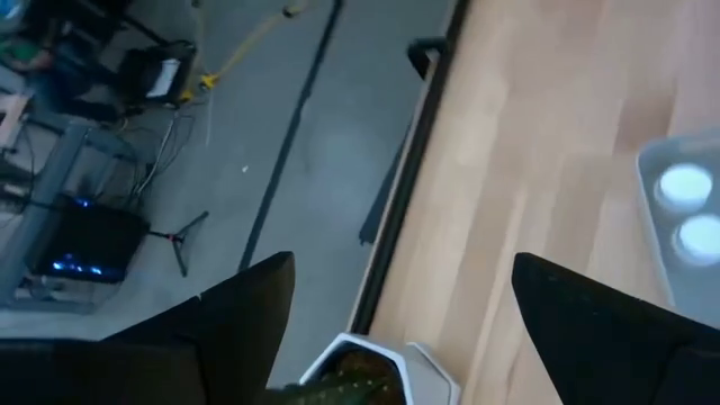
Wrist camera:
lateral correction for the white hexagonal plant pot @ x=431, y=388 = right: 60 mm
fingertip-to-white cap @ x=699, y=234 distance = 346 mm
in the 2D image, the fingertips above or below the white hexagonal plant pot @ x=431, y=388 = above
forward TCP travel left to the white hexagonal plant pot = 192 mm
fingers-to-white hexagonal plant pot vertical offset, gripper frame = down: 250 mm
